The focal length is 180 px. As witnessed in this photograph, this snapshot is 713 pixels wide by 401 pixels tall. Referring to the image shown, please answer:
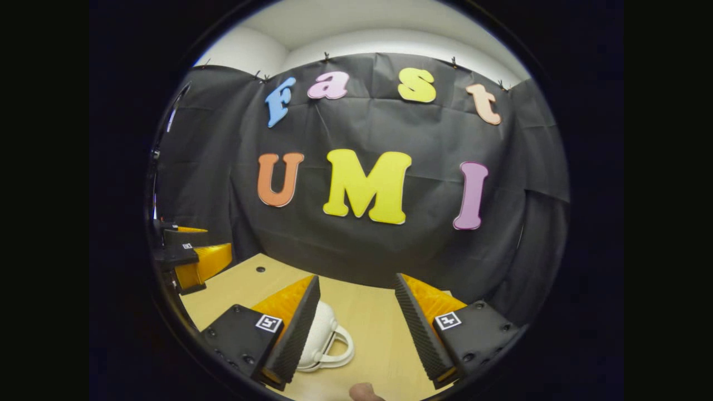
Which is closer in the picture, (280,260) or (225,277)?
(225,277)

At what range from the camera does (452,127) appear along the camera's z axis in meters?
0.60

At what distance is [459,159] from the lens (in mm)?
612

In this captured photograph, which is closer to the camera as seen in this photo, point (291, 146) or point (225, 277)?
point (225, 277)

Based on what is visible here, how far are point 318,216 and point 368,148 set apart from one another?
0.39 metres

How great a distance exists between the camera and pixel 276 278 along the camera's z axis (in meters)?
0.73

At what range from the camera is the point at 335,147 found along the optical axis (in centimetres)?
73.5

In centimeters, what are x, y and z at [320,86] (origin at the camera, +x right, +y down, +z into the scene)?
(-16.8, -76.4, 70.1)

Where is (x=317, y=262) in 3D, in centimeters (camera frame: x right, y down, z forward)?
(-17.0, 24.4, 84.9)

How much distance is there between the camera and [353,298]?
722mm

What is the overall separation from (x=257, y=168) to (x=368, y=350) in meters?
1.08

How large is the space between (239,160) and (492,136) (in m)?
1.35

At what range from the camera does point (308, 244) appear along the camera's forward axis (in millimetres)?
842

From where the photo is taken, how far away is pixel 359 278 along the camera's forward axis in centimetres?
81.7

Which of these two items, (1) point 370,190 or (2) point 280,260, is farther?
(2) point 280,260

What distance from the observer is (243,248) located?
1.00m

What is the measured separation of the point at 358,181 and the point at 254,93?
1.01m

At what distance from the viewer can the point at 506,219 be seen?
62.4cm

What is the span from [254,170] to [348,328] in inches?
38.70

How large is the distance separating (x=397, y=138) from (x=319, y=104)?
1.442ft

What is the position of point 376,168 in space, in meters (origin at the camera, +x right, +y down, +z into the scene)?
(0.091, -0.219, 0.692)
